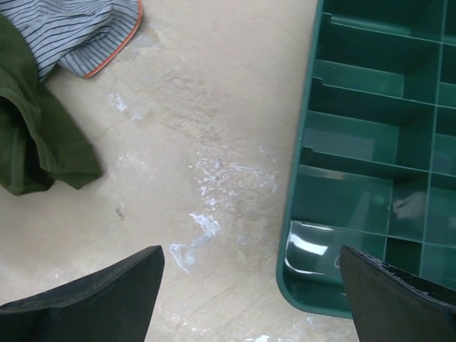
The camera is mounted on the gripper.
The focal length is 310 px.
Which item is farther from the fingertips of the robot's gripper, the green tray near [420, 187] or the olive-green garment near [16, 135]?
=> the olive-green garment
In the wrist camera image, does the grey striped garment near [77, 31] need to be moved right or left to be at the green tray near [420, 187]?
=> right
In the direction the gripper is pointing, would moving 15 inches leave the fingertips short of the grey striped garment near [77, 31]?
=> no
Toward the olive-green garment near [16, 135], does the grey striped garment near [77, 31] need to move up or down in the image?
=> down
